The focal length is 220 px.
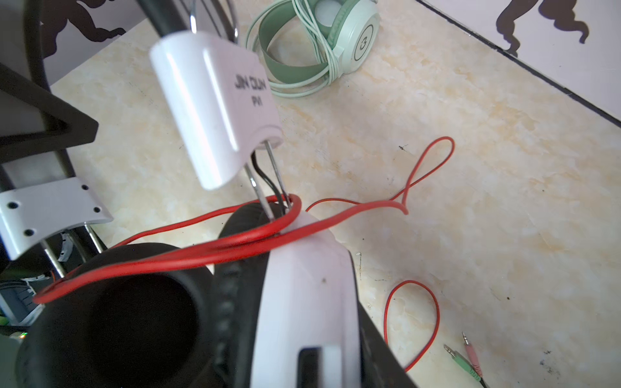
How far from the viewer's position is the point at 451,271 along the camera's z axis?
1.021ft

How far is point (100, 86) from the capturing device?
39.0 centimetres

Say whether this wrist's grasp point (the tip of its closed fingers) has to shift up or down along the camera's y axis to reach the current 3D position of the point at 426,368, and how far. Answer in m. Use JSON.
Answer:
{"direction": "down", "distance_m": 0.170}

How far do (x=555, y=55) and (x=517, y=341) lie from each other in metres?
0.48

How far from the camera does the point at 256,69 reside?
0.08m

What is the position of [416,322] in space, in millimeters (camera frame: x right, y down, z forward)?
(155, 175, 292)

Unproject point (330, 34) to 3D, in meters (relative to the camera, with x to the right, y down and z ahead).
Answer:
(0.044, -0.215, 0.335)

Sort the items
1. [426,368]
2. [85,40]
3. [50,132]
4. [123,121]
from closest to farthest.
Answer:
[50,132], [426,368], [123,121], [85,40]

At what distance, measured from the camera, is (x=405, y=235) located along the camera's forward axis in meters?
0.33

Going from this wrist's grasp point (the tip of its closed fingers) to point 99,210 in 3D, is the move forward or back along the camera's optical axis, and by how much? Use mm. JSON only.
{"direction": "forward", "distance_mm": 66}

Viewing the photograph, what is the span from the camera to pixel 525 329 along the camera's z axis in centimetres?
29.2

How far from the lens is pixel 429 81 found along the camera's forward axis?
0.40 meters

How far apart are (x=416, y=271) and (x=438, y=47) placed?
401mm

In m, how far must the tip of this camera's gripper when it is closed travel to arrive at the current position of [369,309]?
0.25

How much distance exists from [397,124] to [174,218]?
1.271 ft

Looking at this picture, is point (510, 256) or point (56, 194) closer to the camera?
point (56, 194)

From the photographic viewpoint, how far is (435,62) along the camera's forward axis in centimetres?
41.7

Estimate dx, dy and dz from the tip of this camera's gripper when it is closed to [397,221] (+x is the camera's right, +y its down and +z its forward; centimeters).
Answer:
(14.7, 0.3, 23.6)

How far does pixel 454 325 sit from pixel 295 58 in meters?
0.47

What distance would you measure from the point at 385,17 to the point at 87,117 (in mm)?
517

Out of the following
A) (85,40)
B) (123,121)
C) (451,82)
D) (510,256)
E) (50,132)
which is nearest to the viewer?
(50,132)

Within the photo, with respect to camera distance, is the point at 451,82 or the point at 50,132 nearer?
the point at 50,132

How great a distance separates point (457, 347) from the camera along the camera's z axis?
0.935ft

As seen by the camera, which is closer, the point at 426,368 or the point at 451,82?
the point at 426,368

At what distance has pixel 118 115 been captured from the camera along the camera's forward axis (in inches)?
14.72

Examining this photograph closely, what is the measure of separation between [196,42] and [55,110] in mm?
140

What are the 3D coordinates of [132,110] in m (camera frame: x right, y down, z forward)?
(-0.291, -0.118, 0.377)
